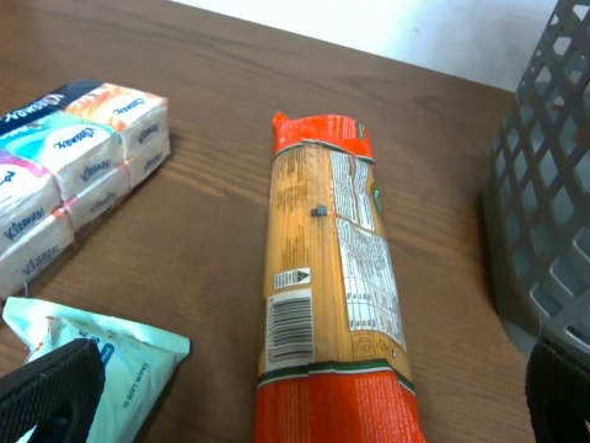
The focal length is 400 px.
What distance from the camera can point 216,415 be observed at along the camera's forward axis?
0.656ft

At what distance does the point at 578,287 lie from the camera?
0.200 metres

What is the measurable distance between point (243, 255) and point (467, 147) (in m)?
0.283

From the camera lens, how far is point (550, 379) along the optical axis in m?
0.070

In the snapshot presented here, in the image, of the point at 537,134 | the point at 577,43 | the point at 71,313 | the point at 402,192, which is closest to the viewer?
the point at 71,313

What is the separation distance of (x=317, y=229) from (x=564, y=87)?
0.545 ft

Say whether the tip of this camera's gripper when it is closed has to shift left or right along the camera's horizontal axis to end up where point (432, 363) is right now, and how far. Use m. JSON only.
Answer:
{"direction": "right", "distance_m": 0.084}

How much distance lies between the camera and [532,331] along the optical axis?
23.9cm

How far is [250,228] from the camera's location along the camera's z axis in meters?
0.291

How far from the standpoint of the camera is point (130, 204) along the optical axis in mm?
288

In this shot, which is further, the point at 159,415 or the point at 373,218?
the point at 373,218

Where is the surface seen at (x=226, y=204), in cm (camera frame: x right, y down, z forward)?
(-5.2, -1.3, 30.4)

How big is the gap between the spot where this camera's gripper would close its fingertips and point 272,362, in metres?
0.114

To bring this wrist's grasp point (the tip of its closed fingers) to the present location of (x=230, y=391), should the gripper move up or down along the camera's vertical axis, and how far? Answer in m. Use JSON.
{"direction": "down", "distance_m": 0.056}

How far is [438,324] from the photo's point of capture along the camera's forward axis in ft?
0.857

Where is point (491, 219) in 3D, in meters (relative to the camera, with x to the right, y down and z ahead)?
(0.157, -0.001, 0.319)

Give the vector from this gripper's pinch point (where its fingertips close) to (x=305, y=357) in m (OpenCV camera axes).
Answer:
(0.007, 0.034, 0.103)

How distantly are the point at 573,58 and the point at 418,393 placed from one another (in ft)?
0.698

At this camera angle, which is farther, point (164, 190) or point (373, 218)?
point (164, 190)

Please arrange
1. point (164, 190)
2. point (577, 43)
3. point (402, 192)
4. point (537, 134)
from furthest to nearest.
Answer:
point (402, 192) → point (164, 190) → point (537, 134) → point (577, 43)

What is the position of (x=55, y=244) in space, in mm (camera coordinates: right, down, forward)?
(-142, 14, 235)

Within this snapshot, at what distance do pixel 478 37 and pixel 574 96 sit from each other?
1.160 ft

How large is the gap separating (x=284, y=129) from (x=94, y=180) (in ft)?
0.523

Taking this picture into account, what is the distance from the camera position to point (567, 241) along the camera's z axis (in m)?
0.200

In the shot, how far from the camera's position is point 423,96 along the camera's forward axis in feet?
1.603

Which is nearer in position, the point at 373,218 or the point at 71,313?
the point at 71,313

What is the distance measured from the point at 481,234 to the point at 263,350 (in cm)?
21.5
